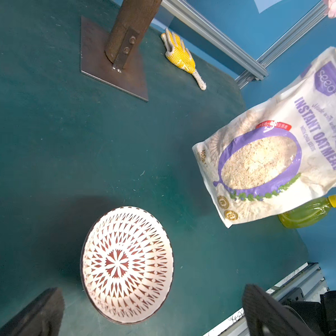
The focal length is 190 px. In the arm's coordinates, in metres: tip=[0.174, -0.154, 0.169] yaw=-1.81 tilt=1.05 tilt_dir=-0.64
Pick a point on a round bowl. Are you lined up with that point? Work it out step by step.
Round bowl: at (126, 264)
Going straight down, the gripper lands at: (87, 284)
Offset right in the image ≈ 0.058 m
Offset up in the image ≈ 0.019 m
Image right, in the arm's axes = (cos(yaw), sin(yaw)) = (cos(-1.81), sin(-1.81)) = (-0.237, -0.972)
Image up, in the arm's axes = (-sin(yaw), cos(yaw)) = (0.972, -0.237)
Move = offset right × image right + offset up × image up = 0.058 × (-0.237, -0.972) + 0.019 × (0.972, -0.237) = (0.005, -0.061) m
Target = tip + move = (0.174, -0.154) + (0.005, -0.061) = (0.179, -0.215) m
Length of the move = √(0.005² + (-0.061)²) = 0.061 m
Lined up (within 0.02 m)? 0.061 ≥ 0.02, so no
